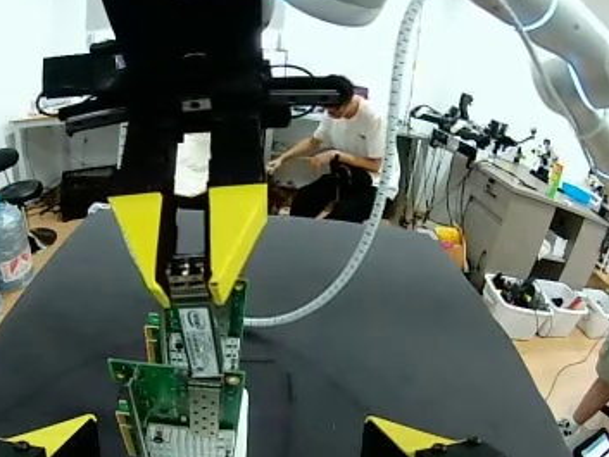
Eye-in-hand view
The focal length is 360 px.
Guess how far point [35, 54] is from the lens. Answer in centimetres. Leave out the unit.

210.3

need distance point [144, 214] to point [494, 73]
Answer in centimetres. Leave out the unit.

347.4

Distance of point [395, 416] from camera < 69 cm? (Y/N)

Y

